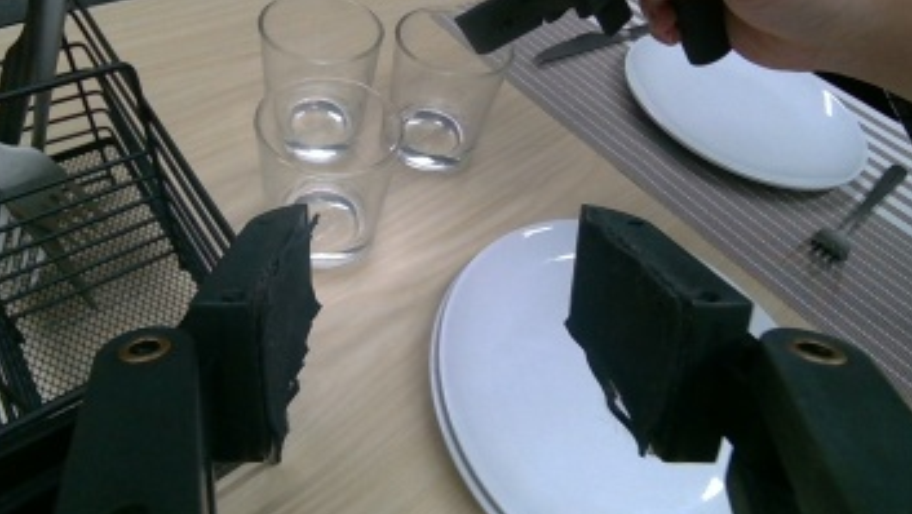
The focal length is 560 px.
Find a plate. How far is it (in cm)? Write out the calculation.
Position in the image: (760, 120)
Endpoints: (629, 82), (867, 153)
Apparent span = √((867 − 629)² + (153 − 82)²) = 248 px
Physical span ≈ 19.7 cm
Depth = focal length × physical span ÷ apparent span = 560 × 19.7 ÷ 248 = 44.5 cm
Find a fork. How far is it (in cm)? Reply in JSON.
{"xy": [833, 241], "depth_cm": 39.5}
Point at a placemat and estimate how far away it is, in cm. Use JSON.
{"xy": [871, 298], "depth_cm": 37.2}
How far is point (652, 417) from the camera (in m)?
0.08
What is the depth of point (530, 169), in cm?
40.4
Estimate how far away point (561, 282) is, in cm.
33.2
